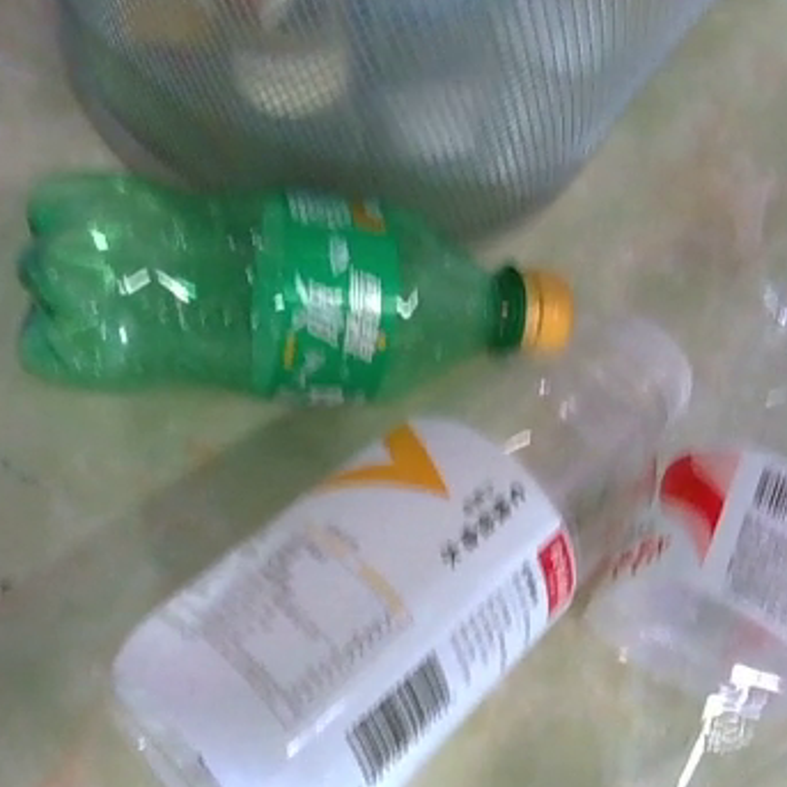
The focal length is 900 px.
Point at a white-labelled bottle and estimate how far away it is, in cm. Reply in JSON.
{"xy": [297, 682], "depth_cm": 18.2}
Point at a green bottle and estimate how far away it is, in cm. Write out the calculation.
Position in the image: (297, 294)
Edges: (21, 275), (572, 314)
Size in the image = sqrt((572 - 21)**2 + (314 - 275)**2) = 552 px
Actual size ~ 16.0 cm
Depth = focal length * actual size / size in the image = 900 * 16.0 / 552 = 26.1 cm
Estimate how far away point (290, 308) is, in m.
0.24
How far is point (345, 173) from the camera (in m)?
0.27
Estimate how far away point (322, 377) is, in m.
0.25
